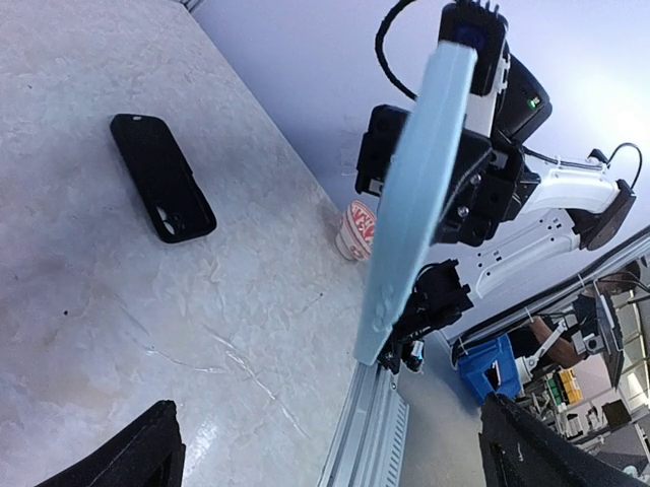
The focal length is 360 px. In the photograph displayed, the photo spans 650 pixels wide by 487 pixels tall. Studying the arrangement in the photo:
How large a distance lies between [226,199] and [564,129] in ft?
2.074

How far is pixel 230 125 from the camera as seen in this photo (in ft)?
1.668

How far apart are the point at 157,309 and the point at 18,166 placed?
0.164m

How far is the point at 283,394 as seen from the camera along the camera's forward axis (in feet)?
1.070

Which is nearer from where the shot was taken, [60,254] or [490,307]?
[60,254]

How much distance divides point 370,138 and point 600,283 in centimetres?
73.3

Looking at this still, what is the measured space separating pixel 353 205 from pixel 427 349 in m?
0.330

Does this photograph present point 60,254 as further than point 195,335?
No

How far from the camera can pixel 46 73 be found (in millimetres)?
253

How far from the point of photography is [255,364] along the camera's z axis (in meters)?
0.318

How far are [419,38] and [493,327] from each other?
2.118 ft

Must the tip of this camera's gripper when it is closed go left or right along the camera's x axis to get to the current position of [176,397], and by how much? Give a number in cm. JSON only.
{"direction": "left", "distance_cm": 11.3}

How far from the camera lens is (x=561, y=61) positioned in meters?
0.526

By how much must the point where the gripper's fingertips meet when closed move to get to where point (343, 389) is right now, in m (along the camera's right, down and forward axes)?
(0.020, 0.123, 0.312)

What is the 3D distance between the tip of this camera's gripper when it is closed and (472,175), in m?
0.142

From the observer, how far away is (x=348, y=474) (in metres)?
0.327

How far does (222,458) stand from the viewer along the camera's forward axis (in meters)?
0.234

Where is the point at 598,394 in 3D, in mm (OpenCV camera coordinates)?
(3015, 1661, 2921)

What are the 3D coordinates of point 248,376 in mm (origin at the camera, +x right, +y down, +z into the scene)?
(-70, 119, 303)

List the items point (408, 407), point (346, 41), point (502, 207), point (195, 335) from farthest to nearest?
point (346, 41)
point (408, 407)
point (195, 335)
point (502, 207)

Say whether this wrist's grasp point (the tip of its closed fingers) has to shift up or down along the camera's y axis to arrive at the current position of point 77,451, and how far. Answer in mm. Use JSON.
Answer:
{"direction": "down", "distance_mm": 74}

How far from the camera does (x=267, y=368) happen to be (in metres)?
0.327

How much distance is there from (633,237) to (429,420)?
0.613 metres

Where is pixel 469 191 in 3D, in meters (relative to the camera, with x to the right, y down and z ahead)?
(0.080, -0.030, 0.188)

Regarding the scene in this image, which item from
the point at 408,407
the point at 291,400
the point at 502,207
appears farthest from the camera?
the point at 408,407

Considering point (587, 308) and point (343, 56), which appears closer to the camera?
point (343, 56)

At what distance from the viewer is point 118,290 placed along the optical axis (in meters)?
0.239
